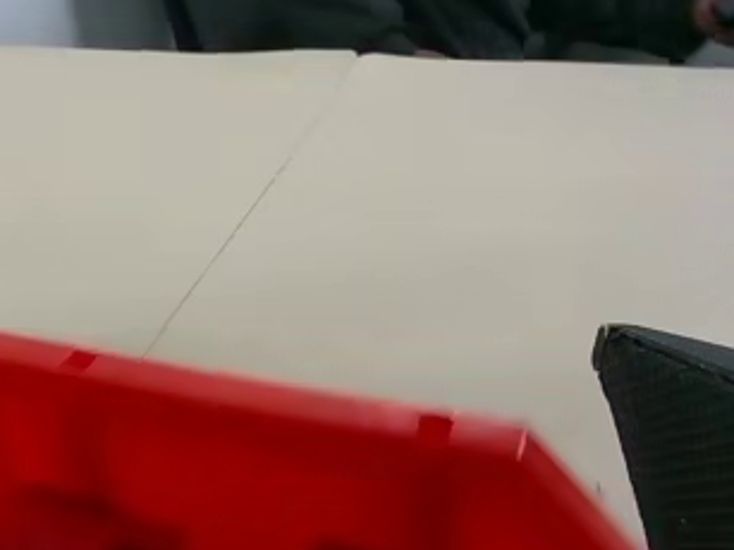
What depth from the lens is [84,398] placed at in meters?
0.24

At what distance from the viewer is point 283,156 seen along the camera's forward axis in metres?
0.53

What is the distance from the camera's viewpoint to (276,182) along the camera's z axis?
0.50 metres

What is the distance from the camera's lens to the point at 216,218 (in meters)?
0.47

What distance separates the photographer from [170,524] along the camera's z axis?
245 mm

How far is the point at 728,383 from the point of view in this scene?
0.09 m

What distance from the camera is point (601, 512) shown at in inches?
8.66

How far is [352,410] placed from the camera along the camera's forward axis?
22.9 cm

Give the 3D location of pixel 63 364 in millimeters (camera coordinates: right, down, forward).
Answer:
(-79, 23, 236)

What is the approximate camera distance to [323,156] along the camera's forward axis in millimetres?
531
